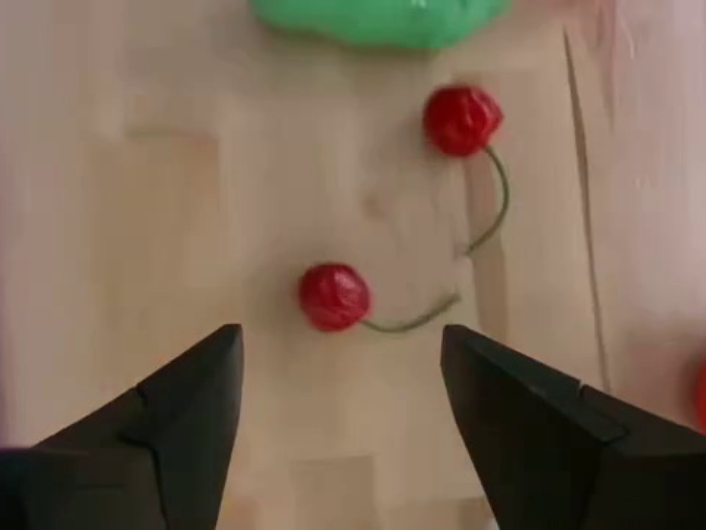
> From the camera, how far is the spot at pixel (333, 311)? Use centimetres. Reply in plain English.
Along the camera's viewing axis, the spot at pixel (333, 311) is 16 centimetres out.
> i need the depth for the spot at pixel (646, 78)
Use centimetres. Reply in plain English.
Looking through the camera, the spot at pixel (646, 78) is about 19 centimetres away.
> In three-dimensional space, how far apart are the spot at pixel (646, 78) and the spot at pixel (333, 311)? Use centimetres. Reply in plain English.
Measured in 3D, the distance from the spot at pixel (646, 78) to the spot at pixel (333, 311) is 15 centimetres.
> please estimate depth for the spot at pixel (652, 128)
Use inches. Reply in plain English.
The z-distance from the camera to the spot at pixel (652, 128) is 7 inches.
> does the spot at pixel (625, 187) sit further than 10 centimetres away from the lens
Yes
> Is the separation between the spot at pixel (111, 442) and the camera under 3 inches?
Yes
